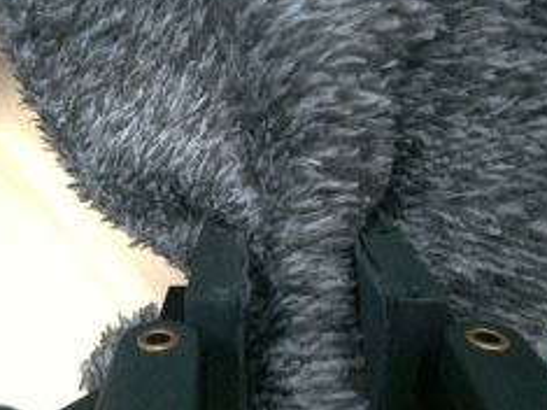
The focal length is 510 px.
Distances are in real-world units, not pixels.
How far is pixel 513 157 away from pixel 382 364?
0.168 ft

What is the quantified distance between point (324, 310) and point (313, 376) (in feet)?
0.038

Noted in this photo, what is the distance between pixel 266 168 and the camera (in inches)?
3.78

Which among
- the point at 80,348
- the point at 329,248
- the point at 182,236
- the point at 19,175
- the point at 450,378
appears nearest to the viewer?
the point at 450,378

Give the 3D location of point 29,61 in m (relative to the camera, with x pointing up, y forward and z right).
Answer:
(0.031, 0.108, -0.053)

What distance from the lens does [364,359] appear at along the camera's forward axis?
89 millimetres

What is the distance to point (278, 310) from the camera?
0.091 metres

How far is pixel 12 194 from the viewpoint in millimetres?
217

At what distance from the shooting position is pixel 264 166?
3.79 inches

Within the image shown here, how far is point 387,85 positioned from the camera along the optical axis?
0.091 meters

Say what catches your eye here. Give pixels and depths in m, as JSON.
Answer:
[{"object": "grey fleece", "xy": [410, 99], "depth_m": 0.101}]

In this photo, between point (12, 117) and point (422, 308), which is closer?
point (422, 308)

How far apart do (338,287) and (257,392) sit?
2.4cm

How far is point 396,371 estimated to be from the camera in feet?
0.257

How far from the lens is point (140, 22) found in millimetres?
109

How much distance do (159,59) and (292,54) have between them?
0.035 metres

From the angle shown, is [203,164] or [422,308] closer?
[422,308]

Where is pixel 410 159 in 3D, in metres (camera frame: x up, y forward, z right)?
(0.010, 0.110, 0.029)
